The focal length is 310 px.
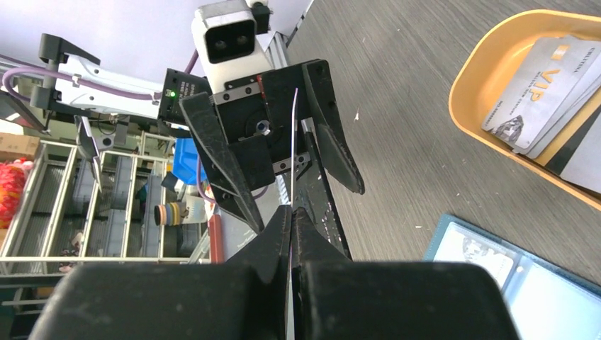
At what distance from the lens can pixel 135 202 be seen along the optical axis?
4104mm

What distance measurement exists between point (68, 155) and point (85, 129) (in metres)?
4.011

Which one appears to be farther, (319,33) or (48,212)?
(48,212)

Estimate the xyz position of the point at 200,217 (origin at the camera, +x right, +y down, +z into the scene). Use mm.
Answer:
(-1196, 535, 3788)

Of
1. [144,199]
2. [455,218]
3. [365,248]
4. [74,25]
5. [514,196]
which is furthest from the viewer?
[144,199]

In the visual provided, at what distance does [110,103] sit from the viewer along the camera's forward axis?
396 mm

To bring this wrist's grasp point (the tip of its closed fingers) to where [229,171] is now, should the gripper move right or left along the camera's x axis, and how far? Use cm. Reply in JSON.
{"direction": "left", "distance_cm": 4.7}

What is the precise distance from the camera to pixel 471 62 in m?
0.269

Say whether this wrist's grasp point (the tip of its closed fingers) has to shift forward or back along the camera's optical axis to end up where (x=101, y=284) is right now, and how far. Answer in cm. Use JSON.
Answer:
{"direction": "back", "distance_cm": 11.7}

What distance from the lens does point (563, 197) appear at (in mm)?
233

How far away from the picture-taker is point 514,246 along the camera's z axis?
0.830ft

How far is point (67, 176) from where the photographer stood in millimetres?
3722

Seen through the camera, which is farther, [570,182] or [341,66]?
[341,66]

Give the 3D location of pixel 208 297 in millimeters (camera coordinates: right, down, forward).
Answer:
(-9, 13, 31)

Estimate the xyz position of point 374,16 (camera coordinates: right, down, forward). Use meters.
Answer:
(0.116, -0.234, 0.454)

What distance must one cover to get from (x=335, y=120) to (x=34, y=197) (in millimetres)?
4516

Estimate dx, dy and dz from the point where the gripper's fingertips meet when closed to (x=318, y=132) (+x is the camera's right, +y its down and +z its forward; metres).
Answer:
(0.022, -0.055, 0.126)

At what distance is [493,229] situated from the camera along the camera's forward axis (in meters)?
0.272

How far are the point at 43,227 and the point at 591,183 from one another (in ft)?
14.639

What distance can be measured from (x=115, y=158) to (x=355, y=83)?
15.275 ft

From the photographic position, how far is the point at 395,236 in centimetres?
36.4

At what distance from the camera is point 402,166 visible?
1.213 ft

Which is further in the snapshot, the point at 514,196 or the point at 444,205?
the point at 444,205

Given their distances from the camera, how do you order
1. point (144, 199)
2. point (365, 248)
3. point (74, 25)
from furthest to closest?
1. point (144, 199)
2. point (74, 25)
3. point (365, 248)

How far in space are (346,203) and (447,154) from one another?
6.51 inches

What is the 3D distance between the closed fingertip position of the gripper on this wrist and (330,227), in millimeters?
332

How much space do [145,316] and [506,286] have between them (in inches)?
11.61
